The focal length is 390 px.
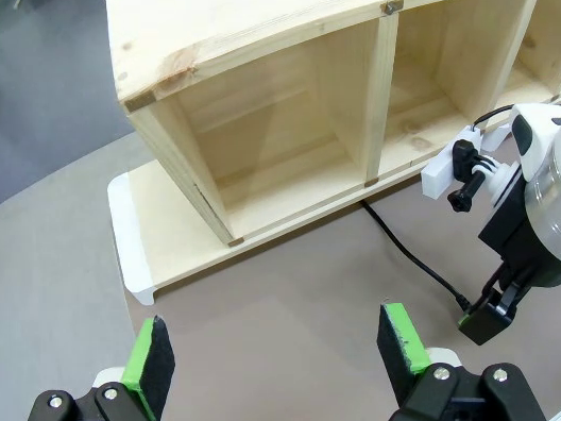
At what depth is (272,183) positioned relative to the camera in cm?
51.0

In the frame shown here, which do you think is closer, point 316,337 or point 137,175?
point 316,337

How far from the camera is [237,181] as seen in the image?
52.0 cm

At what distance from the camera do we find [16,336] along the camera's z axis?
1140 mm

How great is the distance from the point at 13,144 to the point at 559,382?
6.985 ft

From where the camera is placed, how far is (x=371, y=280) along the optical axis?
1.628 ft

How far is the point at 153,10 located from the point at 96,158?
130.8 cm

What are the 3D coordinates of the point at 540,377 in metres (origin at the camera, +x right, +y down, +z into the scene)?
(0.348, 0.225, 0.400)

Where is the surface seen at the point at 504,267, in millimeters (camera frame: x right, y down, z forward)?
(192, 49, 291)

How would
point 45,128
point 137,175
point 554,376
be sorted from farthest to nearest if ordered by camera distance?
point 45,128 > point 137,175 > point 554,376

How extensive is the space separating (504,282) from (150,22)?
36.1 cm

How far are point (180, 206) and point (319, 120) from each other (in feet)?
0.777

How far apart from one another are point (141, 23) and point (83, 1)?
97.38 inches

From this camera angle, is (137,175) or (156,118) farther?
(137,175)

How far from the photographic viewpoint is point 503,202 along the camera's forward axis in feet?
0.831

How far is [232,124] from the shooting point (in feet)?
1.840

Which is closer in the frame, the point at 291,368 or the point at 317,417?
the point at 317,417

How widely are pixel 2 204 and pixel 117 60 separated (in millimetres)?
1601

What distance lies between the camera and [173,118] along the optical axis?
331 millimetres

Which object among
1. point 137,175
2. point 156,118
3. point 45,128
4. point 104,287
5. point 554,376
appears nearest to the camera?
point 156,118

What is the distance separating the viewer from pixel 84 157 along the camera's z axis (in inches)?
56.48

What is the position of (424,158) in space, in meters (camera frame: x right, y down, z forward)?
(0.196, -0.070, 0.497)

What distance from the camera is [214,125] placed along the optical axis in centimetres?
56.0
